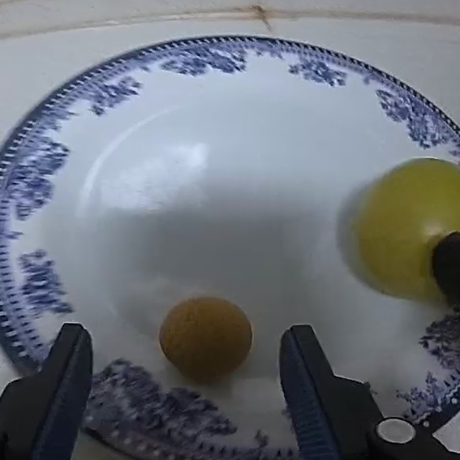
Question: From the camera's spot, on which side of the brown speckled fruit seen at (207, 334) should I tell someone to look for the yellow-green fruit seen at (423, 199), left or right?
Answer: right

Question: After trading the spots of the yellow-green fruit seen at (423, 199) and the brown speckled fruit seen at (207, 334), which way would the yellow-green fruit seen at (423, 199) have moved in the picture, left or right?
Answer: left

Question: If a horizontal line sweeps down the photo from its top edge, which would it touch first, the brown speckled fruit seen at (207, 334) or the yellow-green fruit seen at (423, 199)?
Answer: the yellow-green fruit

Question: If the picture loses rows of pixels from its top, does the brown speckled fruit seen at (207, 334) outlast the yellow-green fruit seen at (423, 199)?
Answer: yes

